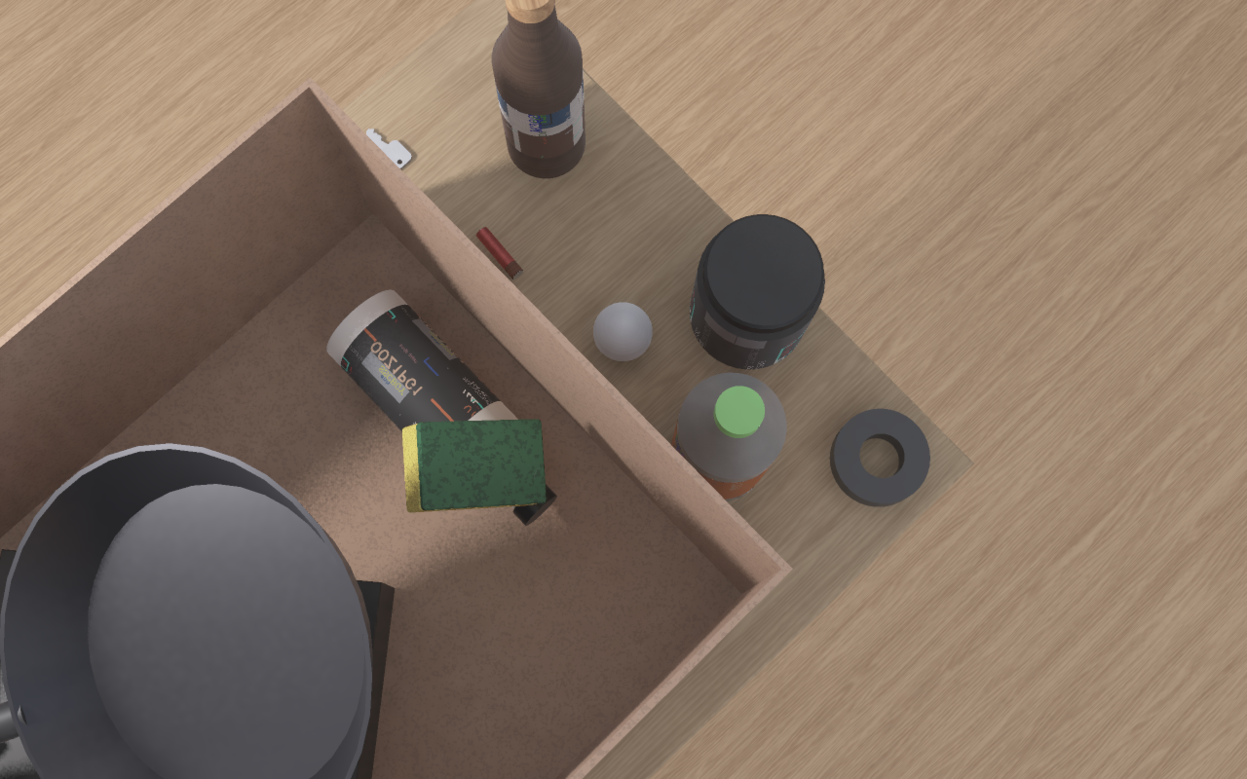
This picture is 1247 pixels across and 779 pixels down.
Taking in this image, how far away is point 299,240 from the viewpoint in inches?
36.64

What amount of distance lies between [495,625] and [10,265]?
1322mm

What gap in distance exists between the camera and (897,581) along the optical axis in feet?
6.037

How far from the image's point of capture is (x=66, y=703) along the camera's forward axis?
0.781m

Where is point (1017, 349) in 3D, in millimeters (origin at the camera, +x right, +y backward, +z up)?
(570, -1914, 58)

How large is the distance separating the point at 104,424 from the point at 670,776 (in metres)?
1.079

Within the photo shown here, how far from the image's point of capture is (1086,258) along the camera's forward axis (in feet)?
6.380

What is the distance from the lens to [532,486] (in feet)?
2.837

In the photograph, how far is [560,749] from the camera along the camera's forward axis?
910 mm

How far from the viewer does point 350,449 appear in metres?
0.953

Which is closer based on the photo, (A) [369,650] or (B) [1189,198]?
(A) [369,650]

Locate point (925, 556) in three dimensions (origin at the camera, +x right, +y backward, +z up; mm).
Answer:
(422, -1848, -233)

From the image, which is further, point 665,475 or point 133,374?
point 133,374

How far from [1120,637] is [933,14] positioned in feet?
3.155

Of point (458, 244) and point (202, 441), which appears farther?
point (202, 441)

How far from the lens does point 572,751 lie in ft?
2.986

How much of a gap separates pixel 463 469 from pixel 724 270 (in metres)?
0.215

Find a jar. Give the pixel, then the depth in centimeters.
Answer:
(756, 291), 87.2 centimeters
